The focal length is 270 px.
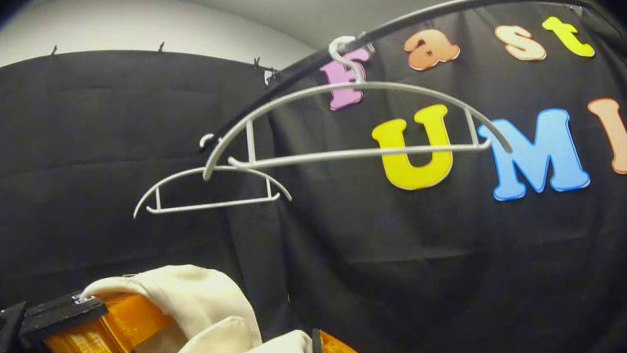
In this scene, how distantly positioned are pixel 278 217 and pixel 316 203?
214 millimetres

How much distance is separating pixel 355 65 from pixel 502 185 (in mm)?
696

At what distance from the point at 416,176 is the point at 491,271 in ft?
1.50

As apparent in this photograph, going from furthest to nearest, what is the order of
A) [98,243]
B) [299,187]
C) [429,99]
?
[299,187] > [429,99] > [98,243]

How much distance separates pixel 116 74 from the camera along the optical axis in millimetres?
808

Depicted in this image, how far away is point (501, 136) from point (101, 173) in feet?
3.40

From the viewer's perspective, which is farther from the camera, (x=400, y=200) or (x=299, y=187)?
(x=299, y=187)

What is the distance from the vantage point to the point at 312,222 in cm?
110.2

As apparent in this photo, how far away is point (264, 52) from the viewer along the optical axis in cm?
230.3

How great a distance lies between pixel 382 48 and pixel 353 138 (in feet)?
1.75

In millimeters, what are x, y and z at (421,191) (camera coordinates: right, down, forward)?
(379, 47, 860)

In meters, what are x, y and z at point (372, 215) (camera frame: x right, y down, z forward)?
(0.223, 0.163, 0.957)

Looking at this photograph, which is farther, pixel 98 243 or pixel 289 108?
pixel 289 108

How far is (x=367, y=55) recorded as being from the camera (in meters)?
1.10

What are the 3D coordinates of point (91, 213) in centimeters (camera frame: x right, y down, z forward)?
(-70.7, 8.9, 60.4)

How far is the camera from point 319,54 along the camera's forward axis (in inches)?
50.81

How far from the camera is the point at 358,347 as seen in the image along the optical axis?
847 mm

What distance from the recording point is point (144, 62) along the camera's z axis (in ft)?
3.04

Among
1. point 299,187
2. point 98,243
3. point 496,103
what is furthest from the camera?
point 299,187

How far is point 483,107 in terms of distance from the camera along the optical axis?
29.94 inches

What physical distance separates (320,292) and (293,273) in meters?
0.16

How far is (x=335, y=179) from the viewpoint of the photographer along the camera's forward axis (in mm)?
1082

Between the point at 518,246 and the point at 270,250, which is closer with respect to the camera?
the point at 518,246
